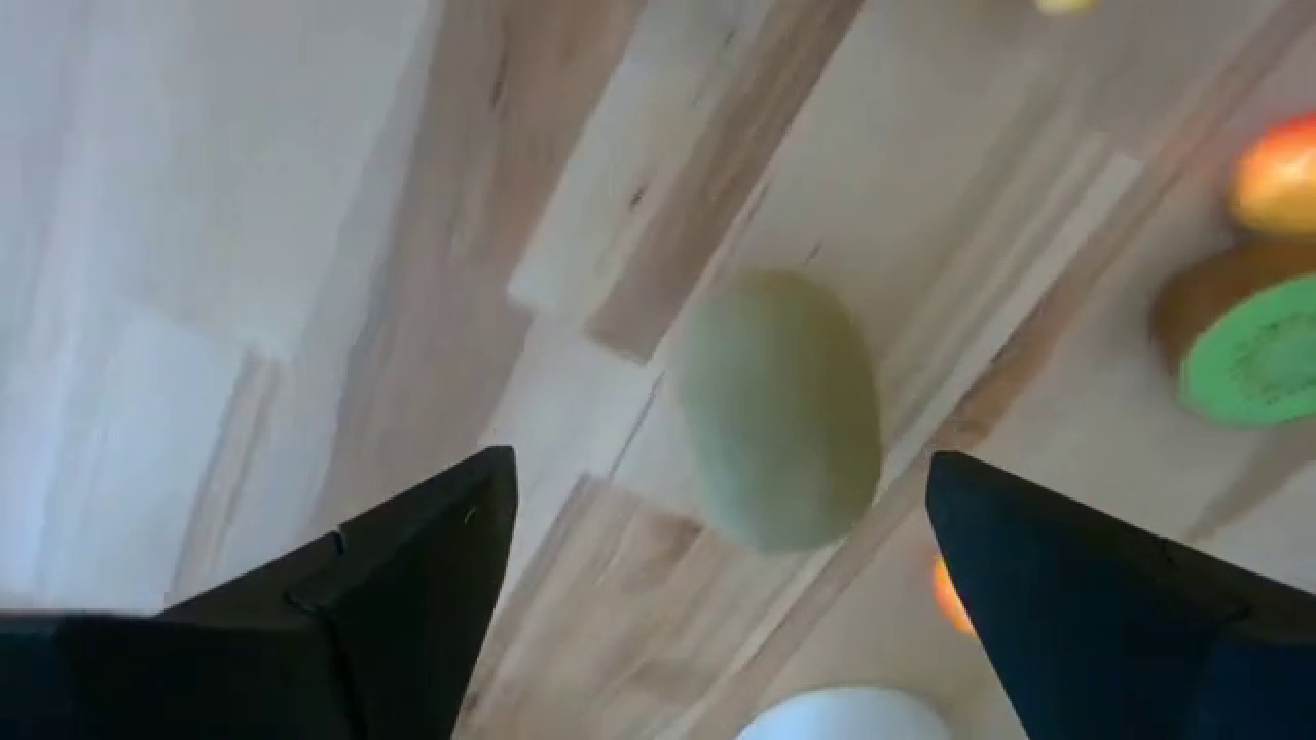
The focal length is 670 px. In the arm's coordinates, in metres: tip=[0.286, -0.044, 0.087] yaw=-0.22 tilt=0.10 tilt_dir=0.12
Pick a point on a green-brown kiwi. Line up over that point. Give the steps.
Green-brown kiwi: pixel (782, 412)
Where the gripper would land: (671, 351)
Error right in the image: about 0.021 m
Error up in the image: about -0.002 m
Image right, in the arm's axes = (cos(yaw), sin(yaw)) = (cos(-0.22), sin(-0.22)) = (0.976, -0.218)
Image up, in the arm's axes = (-sin(yaw), cos(yaw)) = (0.218, 0.976)
Move = error right * image right + error up * image up = 0.021 * (0.976, -0.218) + (-0.002) * (0.218, 0.976) = (0.020, -0.007) m
New position = tip + move = (0.286, -0.044) + (0.020, -0.007) = (0.306, -0.051) m
Distance to move = sqrt(0.020^2 + (-0.007)^2) = 0.021 m
Lined up already (within 0.02 m)? 0.021 >= 0.02, so no
